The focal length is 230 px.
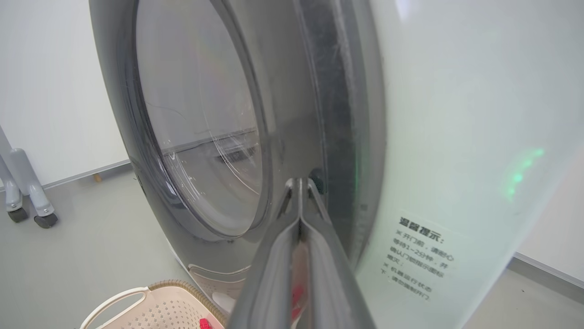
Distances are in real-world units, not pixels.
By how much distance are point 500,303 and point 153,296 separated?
2.361 feet

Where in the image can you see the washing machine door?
[319,114]

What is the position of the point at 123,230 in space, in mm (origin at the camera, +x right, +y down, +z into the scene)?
(-549, 155, 728)

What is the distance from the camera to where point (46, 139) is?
79.1cm

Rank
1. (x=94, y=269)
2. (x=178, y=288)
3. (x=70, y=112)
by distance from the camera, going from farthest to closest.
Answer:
(x=70, y=112) → (x=94, y=269) → (x=178, y=288)

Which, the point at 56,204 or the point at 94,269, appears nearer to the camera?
the point at 94,269

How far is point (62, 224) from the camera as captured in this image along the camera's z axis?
76.6 cm

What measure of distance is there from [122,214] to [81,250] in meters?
0.175

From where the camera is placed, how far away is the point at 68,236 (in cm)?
70.9

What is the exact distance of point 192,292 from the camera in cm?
36.9

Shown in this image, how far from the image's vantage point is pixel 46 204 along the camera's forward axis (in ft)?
2.495

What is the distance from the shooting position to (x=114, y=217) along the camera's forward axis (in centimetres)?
79.2

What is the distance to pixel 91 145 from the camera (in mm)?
849

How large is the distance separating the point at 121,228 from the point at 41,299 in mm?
269

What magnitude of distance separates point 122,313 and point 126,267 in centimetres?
27.8

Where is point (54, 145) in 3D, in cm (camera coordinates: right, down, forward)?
(-87.8, -14.1, 79.9)

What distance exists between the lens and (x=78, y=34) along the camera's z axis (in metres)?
0.748
